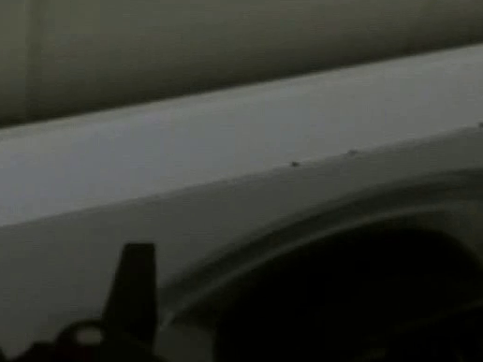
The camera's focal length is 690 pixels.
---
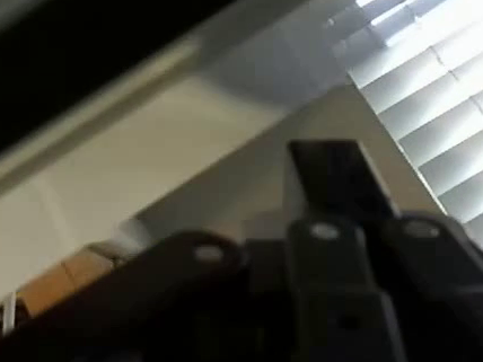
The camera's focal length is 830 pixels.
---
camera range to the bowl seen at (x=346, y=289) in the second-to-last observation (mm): 284
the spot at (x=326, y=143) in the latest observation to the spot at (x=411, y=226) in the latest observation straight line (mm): 38
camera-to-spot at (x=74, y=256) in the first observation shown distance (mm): 238
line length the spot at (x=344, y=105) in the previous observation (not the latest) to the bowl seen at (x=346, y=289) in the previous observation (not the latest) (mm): 77
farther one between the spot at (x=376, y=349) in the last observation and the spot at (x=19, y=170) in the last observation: spot at (x=19, y=170) in the last observation
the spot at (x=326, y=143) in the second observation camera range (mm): 167
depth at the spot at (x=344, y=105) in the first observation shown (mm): 258
